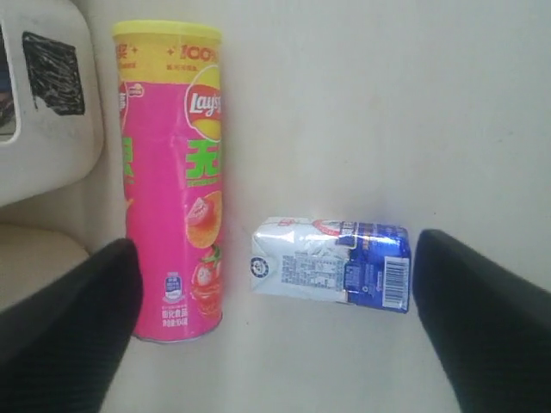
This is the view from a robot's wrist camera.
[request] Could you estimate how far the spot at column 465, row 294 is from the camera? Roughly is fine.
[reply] 0.09 m
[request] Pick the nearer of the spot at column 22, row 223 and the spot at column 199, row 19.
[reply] the spot at column 199, row 19
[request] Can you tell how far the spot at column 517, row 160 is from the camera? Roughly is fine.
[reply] 0.28 m
